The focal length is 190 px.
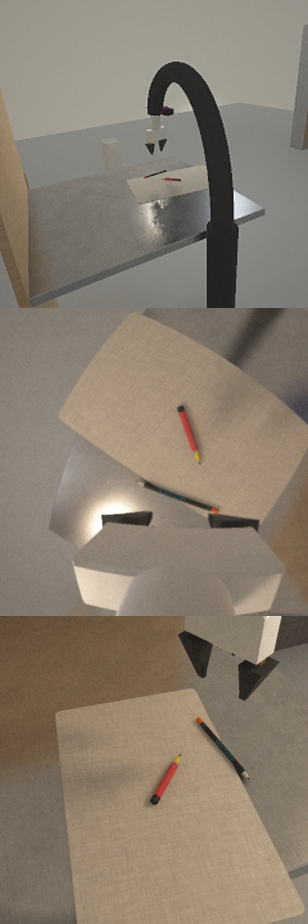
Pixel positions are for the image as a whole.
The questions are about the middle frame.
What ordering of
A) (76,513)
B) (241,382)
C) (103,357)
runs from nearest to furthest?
(241,382), (103,357), (76,513)

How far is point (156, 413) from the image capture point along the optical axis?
270 mm

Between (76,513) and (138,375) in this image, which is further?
(76,513)

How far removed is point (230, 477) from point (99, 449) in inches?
7.84

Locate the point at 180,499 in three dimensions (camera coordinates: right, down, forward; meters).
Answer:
(0.036, 0.053, 0.269)

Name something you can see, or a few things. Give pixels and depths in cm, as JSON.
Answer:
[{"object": "pen", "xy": [188, 432], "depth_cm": 25.7}]

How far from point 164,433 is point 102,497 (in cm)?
13.8

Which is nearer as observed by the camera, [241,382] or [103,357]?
[241,382]

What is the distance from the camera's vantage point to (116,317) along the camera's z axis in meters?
0.994

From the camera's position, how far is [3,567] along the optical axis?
4.402 ft

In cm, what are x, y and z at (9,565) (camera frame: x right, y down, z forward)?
(-142.0, 96.7, 132.0)

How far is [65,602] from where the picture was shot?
1268mm

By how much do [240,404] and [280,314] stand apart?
0.701 feet

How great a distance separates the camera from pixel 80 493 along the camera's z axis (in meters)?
0.298

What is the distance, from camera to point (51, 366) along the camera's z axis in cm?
107.6

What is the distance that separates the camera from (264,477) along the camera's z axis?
258 mm

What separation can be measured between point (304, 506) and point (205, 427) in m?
0.225

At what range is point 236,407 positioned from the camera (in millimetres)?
254
